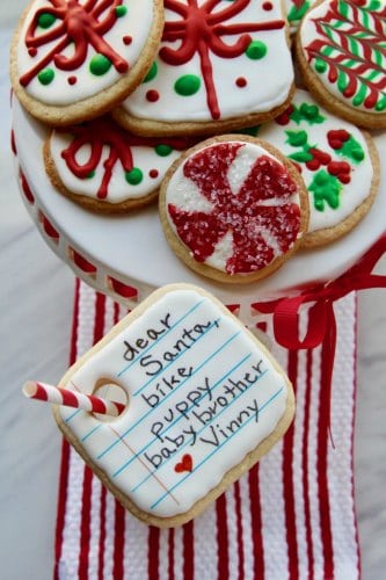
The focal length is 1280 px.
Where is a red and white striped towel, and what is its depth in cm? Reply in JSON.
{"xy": [252, 508], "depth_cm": 67.3}
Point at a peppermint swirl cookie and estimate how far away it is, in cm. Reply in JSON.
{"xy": [233, 208], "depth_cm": 55.6}
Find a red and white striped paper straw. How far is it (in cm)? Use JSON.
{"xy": [72, 398], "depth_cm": 49.5}
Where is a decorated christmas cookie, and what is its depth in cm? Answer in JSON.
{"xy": [177, 405], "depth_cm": 51.3}
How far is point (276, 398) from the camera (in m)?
0.521
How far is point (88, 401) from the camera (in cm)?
50.1
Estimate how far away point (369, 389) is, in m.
0.716
